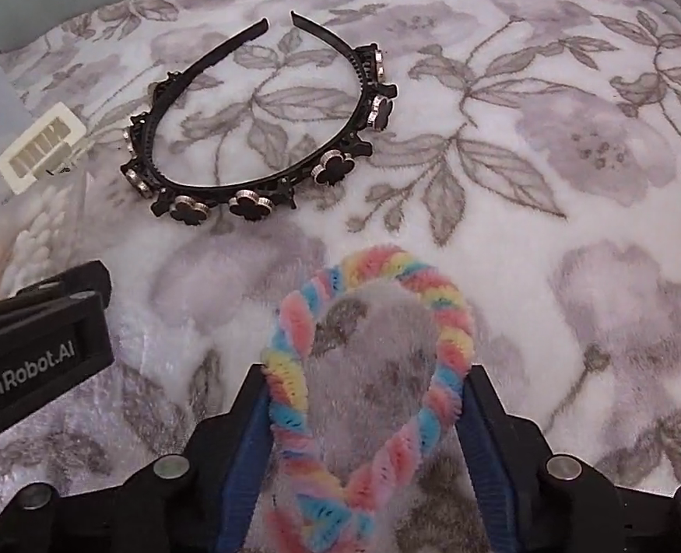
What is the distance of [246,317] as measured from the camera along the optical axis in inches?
6.44

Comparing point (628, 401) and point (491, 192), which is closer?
point (628, 401)

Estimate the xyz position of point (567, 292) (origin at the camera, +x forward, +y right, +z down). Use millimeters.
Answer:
(147, 76, 6)

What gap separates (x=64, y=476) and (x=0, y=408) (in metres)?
0.085

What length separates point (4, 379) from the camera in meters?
0.082

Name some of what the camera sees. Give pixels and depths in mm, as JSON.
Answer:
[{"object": "floral grey-and-white blanket", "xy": [586, 137], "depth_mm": 178}, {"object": "headband", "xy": [251, 200], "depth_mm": 175}]

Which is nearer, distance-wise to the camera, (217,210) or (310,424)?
(310,424)

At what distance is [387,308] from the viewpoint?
0.156m

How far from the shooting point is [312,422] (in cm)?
14.2

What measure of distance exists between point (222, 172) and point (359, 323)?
0.094 m

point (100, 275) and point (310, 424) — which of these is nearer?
point (310, 424)

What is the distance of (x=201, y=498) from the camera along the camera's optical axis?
0.242 ft

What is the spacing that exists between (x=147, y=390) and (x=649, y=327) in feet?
0.569

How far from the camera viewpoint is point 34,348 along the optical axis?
0.304 ft

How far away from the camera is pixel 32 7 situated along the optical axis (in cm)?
29.5

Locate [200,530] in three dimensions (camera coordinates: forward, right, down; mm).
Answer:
(67, -23, 41)

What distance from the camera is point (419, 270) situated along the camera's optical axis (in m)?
0.137

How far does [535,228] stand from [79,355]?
151 mm
